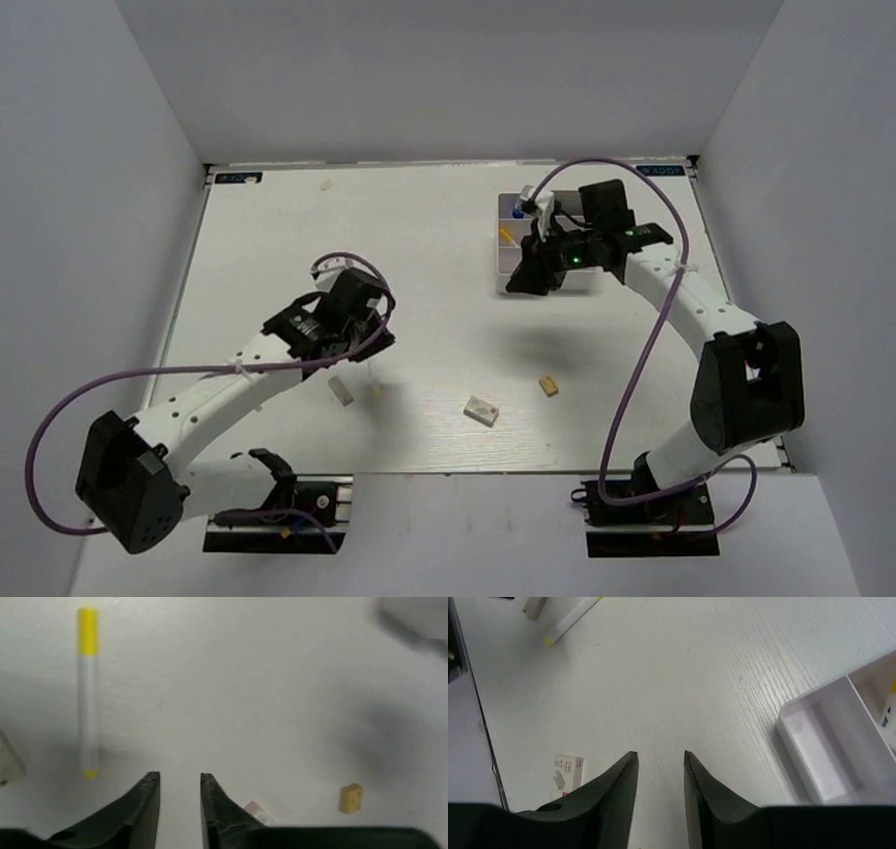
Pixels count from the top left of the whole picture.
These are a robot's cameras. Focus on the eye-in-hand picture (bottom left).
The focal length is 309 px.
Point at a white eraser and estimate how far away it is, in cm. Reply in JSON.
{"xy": [260, 810], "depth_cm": 32.6}
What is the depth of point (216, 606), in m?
0.24
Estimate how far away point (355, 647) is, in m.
0.30
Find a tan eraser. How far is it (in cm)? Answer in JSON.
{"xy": [350, 798], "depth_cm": 36.5}
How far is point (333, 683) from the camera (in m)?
0.31
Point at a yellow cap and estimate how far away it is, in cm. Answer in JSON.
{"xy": [88, 632], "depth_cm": 20.6}
